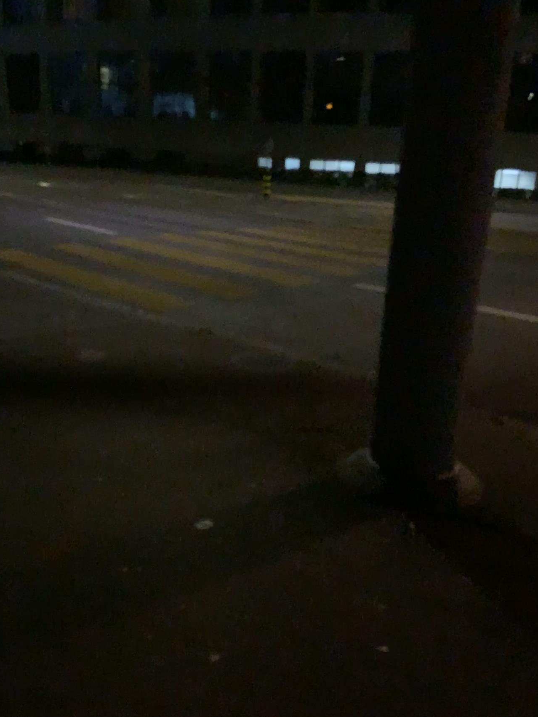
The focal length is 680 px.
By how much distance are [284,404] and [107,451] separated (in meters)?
1.21

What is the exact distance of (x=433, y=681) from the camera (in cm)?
198

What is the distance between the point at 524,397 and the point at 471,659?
3.05m

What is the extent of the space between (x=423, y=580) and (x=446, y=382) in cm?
89

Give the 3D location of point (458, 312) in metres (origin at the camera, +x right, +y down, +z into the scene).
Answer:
(0.80, -0.19, 2.87)

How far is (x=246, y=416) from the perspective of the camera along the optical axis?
4023 mm

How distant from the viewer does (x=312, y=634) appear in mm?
2178

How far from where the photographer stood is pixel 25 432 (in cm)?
368

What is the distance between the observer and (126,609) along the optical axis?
2.26 meters

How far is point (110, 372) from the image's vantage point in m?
4.71

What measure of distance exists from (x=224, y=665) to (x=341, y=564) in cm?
69

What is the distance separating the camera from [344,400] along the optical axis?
437 centimetres

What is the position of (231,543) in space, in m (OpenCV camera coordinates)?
(-0.15, 0.73, 2.69)

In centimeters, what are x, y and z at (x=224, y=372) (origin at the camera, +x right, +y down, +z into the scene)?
(-31, 10, 480)

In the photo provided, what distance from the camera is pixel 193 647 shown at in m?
2.10

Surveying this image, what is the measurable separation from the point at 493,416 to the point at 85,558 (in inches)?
110

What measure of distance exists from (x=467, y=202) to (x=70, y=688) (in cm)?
221

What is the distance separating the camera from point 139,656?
2044mm
